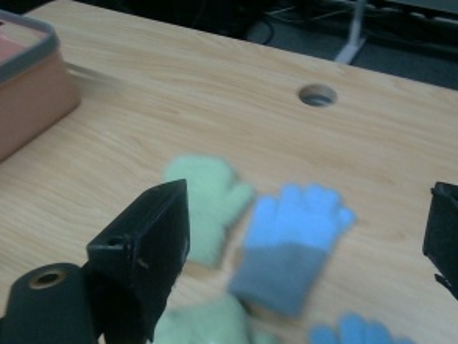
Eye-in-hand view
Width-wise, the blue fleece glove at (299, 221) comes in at 7.0 cm.
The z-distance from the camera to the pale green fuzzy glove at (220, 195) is 30.4 cm.
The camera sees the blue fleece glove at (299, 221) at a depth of 29.5 cm.
